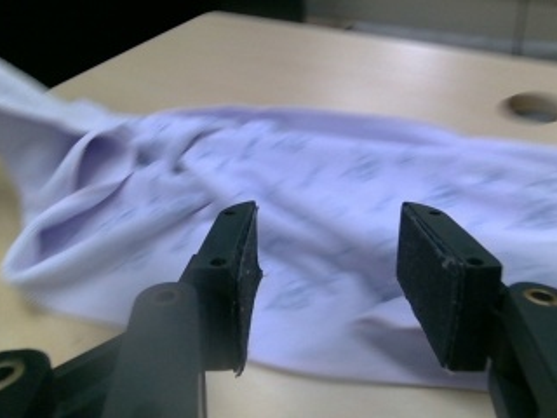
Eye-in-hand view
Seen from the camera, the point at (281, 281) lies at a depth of 9.1 in.
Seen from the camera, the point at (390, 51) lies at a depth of 17.2 in.
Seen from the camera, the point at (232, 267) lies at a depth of 2.9 in.
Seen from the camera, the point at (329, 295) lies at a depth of 8.6 in.
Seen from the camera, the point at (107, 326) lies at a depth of 9.5 in.
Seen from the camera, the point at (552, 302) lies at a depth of 2.4 in.
